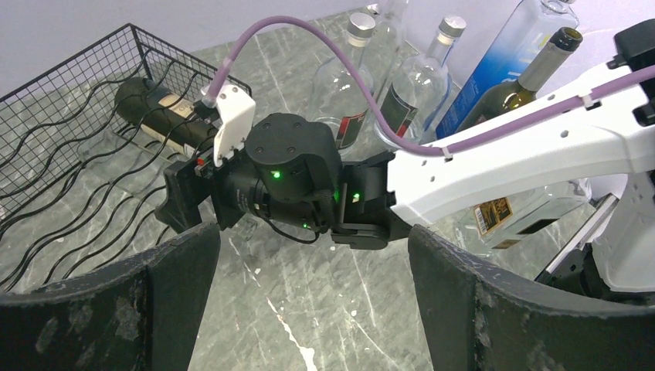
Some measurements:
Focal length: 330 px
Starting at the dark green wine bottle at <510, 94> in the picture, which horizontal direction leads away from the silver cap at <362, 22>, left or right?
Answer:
right
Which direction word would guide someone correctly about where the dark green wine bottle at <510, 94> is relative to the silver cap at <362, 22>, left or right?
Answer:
right
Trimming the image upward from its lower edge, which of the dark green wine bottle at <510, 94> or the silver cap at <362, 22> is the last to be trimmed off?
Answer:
the silver cap
